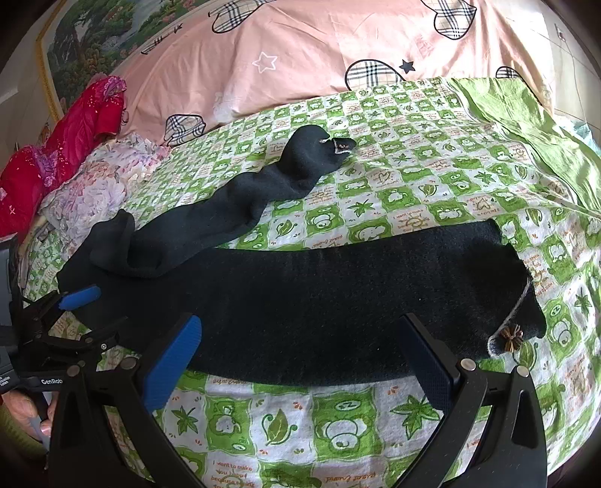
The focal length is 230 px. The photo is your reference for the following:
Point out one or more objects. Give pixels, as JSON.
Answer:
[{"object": "small brown ornament", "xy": [512, 338]}, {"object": "floral cloth", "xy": [98, 191]}, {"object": "red garment", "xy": [71, 149]}]

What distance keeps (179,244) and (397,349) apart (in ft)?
0.80

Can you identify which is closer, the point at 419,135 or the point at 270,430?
the point at 270,430

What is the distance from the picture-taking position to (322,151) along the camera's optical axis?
328 mm

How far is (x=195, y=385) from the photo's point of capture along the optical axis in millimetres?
145

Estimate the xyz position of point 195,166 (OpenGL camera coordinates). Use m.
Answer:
(-0.233, 0.186, -0.467)

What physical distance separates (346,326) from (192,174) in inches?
17.66

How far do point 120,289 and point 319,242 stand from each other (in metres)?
0.26

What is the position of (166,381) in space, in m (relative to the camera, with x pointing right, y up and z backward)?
(-0.050, -0.051, -0.067)

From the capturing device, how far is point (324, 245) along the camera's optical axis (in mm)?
214

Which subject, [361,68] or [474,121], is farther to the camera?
[361,68]

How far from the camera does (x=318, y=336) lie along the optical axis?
14.6 cm

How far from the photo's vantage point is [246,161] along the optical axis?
1.339 feet

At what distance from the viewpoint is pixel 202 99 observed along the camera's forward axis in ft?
1.68

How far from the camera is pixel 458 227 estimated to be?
15.3 cm

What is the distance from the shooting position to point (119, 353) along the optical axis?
0.18 m

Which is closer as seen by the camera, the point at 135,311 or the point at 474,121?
the point at 135,311

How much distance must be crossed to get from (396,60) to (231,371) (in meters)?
0.69
